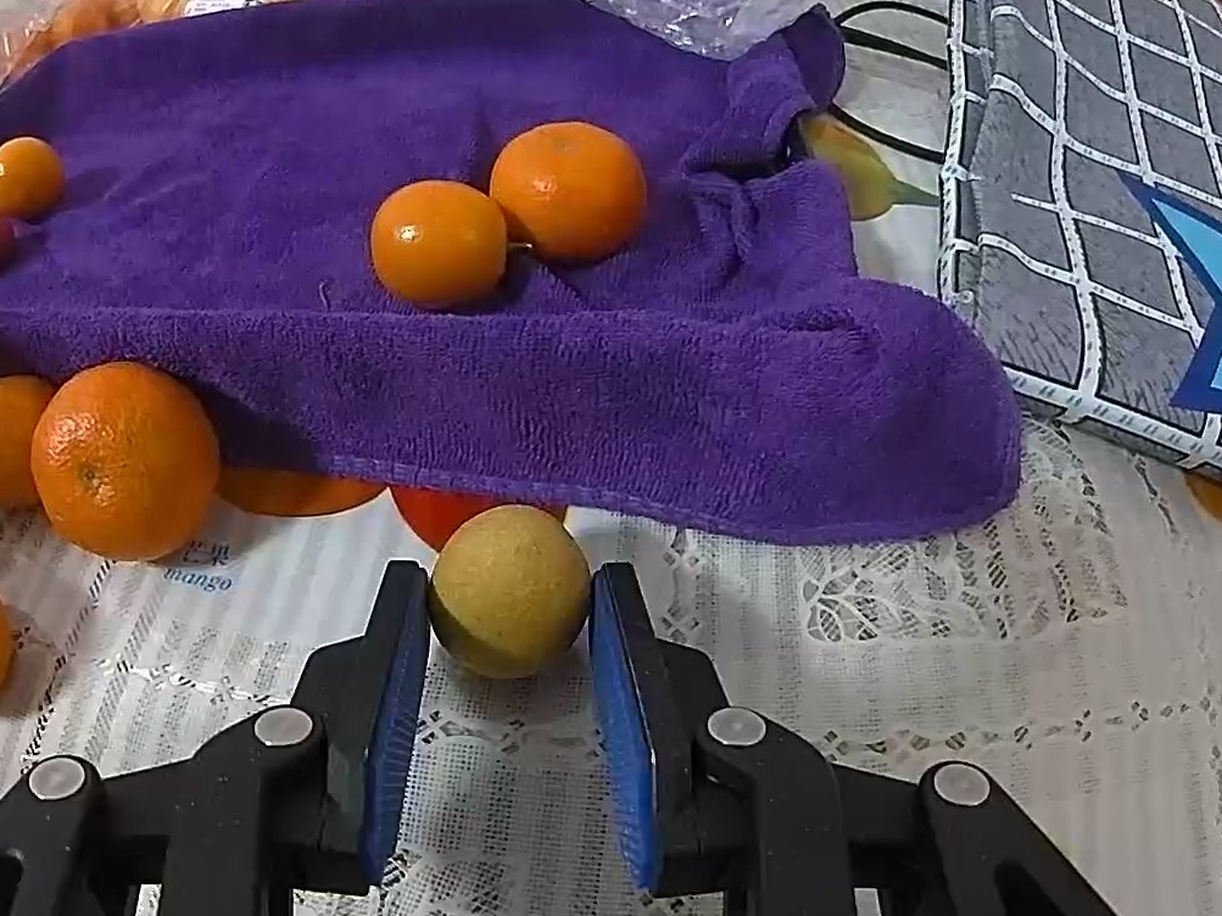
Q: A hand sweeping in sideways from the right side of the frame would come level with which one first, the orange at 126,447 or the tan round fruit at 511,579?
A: The tan round fruit.
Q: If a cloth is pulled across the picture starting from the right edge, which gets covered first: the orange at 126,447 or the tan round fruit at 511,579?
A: The tan round fruit.
